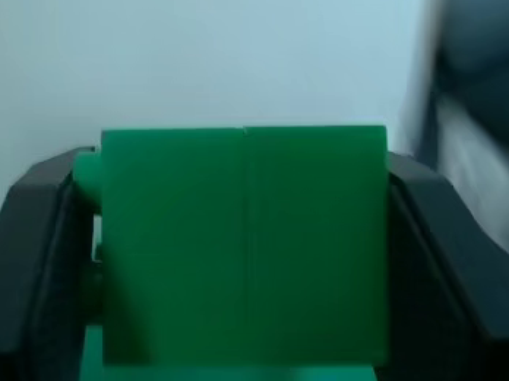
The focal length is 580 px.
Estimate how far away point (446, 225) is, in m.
0.070
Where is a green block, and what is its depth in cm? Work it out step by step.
Position in the image: (243, 235)
Edges: (102, 248), (383, 245)
Size in pixels = sqrt((383 - 102)^2 + (248 - 245)^2) = 281 px
True size: about 3.8 cm
Distance = focal length * true size / size in pixels = 580 * 3.8 / 281 = 7.8 cm
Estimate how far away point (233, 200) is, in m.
0.077
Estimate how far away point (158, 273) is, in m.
0.077
